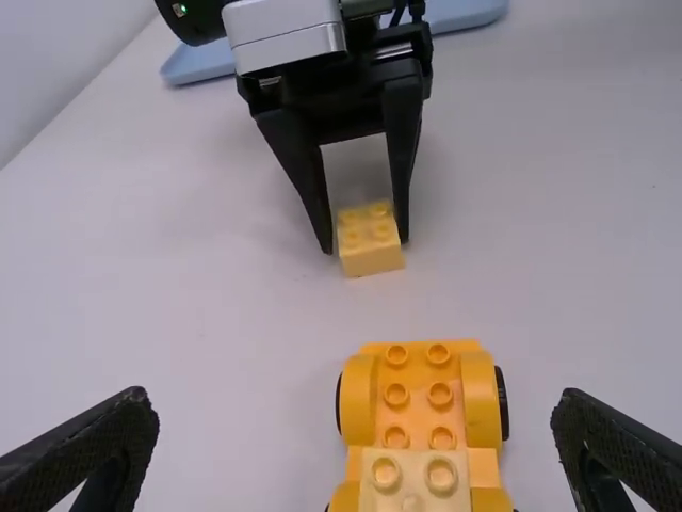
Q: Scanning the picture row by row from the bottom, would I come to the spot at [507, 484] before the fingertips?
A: Yes.
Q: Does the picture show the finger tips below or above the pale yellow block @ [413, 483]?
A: Above.
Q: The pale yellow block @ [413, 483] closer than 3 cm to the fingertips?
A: No.
